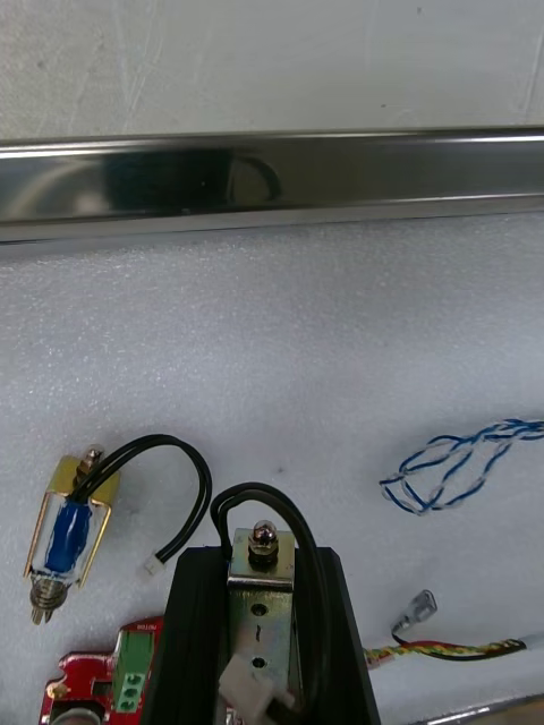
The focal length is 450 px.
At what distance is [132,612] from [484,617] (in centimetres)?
14.0

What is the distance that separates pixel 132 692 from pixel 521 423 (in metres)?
0.144

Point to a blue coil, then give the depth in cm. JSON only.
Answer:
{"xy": [68, 538], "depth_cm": 10.7}

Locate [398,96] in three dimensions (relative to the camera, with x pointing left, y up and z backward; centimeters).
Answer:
(-3.1, 5.8, -10.0)

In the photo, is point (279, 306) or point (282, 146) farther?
point (279, 306)

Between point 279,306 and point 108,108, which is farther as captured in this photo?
point 279,306

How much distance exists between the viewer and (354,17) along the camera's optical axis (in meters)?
0.092

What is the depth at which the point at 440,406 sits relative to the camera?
132 millimetres

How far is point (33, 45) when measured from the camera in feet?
0.274

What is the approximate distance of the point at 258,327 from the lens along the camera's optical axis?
11.2 centimetres

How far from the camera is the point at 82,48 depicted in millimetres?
85

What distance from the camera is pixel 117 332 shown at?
0.347 feet

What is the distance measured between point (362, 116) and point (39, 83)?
68 mm

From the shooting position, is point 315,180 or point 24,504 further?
point 24,504

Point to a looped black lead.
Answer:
(303, 536)

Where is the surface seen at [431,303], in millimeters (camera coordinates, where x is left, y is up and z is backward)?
(-45, 13, -118)

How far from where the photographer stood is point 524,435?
141mm

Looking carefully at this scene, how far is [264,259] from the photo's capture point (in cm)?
10.6

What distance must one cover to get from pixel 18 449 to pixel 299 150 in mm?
98
